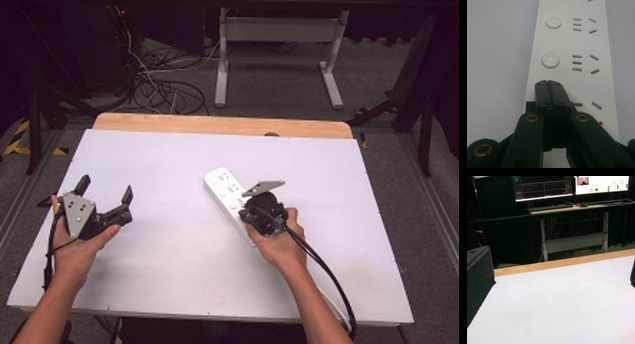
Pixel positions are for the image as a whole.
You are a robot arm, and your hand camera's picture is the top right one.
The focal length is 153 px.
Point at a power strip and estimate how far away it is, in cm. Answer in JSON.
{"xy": [568, 45], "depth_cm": 14.2}
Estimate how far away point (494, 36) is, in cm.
18.5
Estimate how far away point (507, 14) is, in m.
0.20
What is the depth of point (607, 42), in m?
0.14
